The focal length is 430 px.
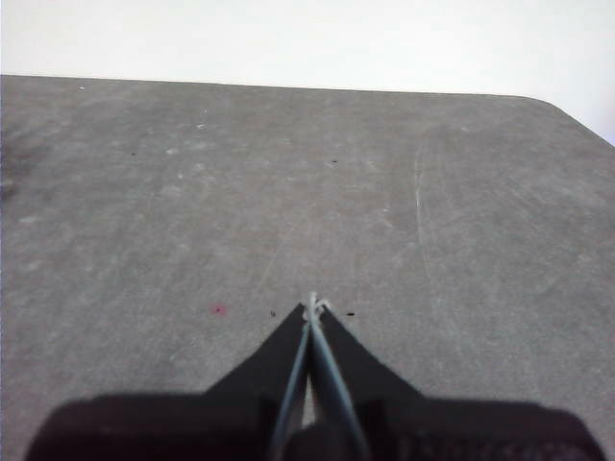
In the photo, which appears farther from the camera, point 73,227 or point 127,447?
point 73,227

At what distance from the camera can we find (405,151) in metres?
0.532

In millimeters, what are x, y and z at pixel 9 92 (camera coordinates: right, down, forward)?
(-445, -199, 630)

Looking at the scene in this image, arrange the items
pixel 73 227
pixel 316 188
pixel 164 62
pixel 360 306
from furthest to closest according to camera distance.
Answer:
pixel 164 62
pixel 316 188
pixel 73 227
pixel 360 306

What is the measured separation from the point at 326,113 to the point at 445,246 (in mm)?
335

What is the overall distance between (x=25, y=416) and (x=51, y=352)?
0.042 metres

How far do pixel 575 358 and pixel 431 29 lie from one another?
551mm

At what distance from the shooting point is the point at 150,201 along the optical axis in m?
0.403

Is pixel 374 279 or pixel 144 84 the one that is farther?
pixel 144 84

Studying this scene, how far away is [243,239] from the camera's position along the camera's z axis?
363mm

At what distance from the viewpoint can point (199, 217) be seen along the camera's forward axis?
1.268 feet

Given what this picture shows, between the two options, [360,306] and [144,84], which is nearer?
[360,306]

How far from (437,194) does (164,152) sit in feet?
0.995

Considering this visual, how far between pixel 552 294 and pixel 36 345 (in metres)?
0.353

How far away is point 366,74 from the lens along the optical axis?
706 millimetres

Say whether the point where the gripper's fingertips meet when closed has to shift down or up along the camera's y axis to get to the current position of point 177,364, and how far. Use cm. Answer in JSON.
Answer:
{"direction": "down", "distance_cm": 5.4}

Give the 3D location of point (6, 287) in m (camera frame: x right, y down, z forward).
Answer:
(-0.213, 0.041, 0.300)

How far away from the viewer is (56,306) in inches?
11.36

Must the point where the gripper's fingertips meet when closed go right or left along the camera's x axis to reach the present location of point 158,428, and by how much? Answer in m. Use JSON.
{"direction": "left", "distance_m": 0.019}

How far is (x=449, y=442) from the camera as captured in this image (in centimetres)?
5.3

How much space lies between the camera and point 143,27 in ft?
2.159

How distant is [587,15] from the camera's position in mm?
654

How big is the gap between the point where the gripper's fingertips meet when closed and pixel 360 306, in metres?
0.177

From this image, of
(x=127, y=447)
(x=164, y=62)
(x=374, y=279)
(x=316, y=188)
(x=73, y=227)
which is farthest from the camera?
(x=164, y=62)

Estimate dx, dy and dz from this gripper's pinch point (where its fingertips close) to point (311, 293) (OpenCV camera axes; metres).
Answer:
(-0.002, 0.020, 0.178)

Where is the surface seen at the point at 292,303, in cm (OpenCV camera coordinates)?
(-1.6, 5.2, 30.5)

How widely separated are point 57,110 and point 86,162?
178 millimetres
